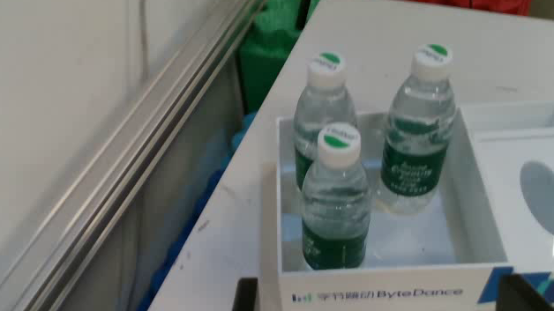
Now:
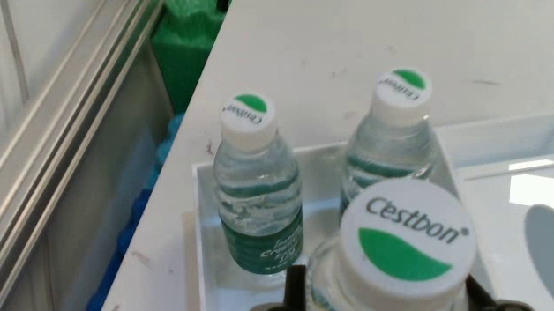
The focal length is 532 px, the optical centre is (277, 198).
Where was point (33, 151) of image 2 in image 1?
[149, 116]
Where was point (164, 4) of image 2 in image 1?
[253, 22]
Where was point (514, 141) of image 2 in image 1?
[523, 123]
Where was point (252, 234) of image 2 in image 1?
hidden
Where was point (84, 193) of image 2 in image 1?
[171, 167]
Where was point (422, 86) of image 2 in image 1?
[445, 54]
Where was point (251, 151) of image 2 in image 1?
[326, 90]
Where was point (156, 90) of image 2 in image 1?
[234, 96]
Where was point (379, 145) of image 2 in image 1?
[415, 96]
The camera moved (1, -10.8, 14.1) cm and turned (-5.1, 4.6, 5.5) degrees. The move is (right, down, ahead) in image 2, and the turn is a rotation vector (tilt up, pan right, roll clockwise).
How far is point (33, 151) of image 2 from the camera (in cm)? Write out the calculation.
Same point in image 1: (149, 116)
Lens distortion: small
Without the rotation = (149, 116) rotated by (5.1, -4.6, -5.5) degrees = (90, 80)
Shift in y = 80 - 151 = -71 px
Pixels from centre = 80 - 198 = -118 px
Depth = (focal length * move down - pixels from centre * move ahead) / shift = (532 * (-10.8) - (-118) * 14.1) / (-71) = (-5745.6 - (-1663.8)) / (-71) = -4081.8 / (-71) = 57.5 cm
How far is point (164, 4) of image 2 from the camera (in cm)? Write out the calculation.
Same point in image 1: (253, 22)
Lens distortion: small
Without the rotation = (253, 22) rotated by (5.1, -4.6, -5.5) degrees = (189, -29)
Shift in y = -29 - 4 = -33 px
Pixels from centre = -29 - 198 = -227 px
Depth = (focal length * move down - pixels from centre * move ahead) / shift = (532 * (-10.8) - (-227) * 14.1) / (-33) = (-5745.6 - (-3200.7)) / (-33) = -2544.9 / (-33) = 77.1 cm
